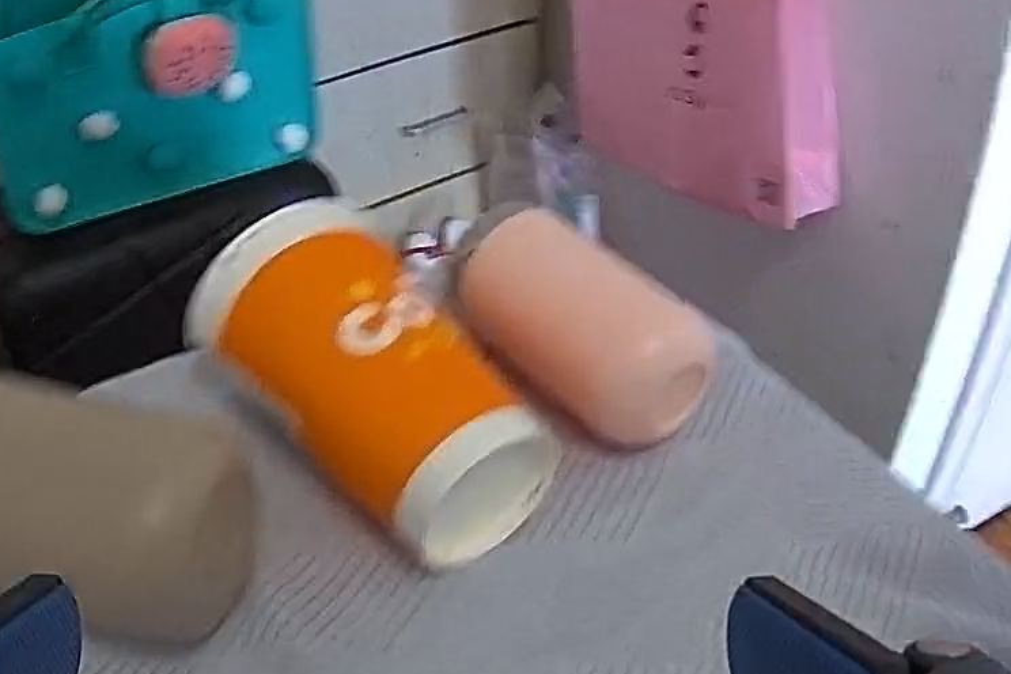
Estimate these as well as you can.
Question: Which is the shorter object by length in real life, the orange paper cup or the teal bag at (x=143, y=71)?
Answer: orange paper cup

Question: Would getting the orange paper cup to the teal bag at (x=143, y=71) involve moving it closer to the camera or farther from the camera?
Answer: farther

Question: State whether the orange paper cup lies to the right or left of the teal bag at (x=143, y=71) as seen in the image.
Answer: right

Question: Relative to the pink bag at (x=701, y=27), how far left/right, up/down and forward/back is the orange paper cup at (x=315, y=315), using the camera's directions? Use inches. Count right and up and forward as positive.
Answer: -13.0, -11.7, -22.1

Question: Quick one: in the image, is the teal bag at (x=143, y=71) down or up from the orange paper cup?
Answer: up

